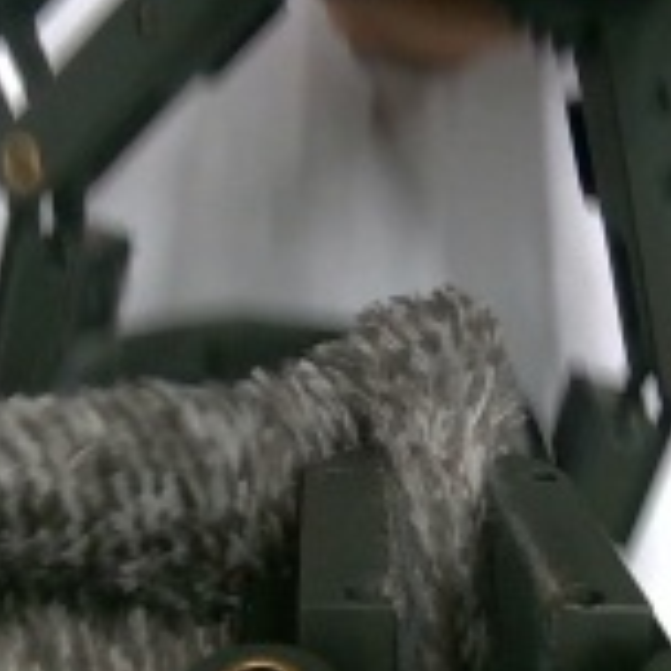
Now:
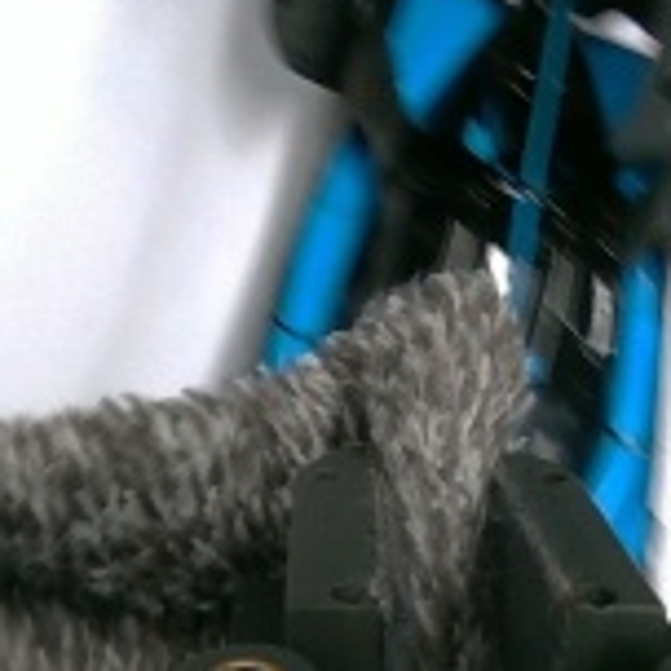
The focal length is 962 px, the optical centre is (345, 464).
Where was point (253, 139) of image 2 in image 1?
out of view
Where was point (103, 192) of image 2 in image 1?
out of view
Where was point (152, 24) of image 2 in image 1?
out of view
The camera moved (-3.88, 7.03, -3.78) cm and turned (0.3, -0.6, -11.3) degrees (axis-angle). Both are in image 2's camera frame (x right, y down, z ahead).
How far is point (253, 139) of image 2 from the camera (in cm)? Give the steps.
Match in image 1: out of view, so can't triangulate
Depth ~ 18.3 cm
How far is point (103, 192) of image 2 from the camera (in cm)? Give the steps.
Match in image 1: out of view, so can't triangulate
Depth ~ 17.3 cm
